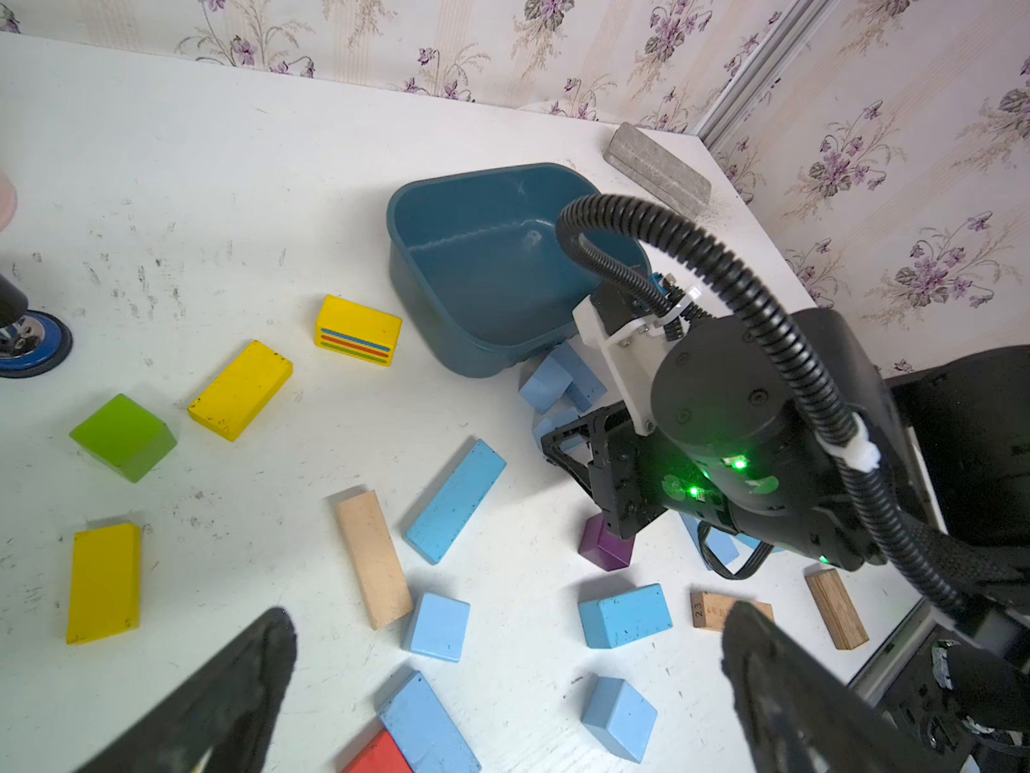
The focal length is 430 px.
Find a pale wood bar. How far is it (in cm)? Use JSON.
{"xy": [374, 559], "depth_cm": 27.0}
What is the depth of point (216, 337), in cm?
30.6
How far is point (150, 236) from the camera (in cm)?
32.0
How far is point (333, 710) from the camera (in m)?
0.242
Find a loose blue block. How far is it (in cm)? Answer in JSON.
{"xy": [438, 627], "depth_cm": 25.5}
